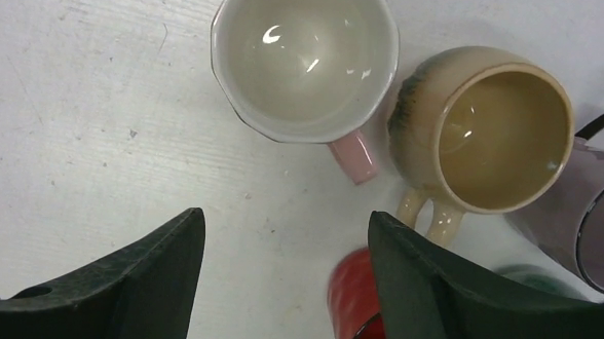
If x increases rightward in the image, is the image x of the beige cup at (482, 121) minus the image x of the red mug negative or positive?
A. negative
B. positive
B.
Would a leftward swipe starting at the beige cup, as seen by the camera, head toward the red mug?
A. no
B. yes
B.
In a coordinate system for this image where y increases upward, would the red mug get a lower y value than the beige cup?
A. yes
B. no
A.
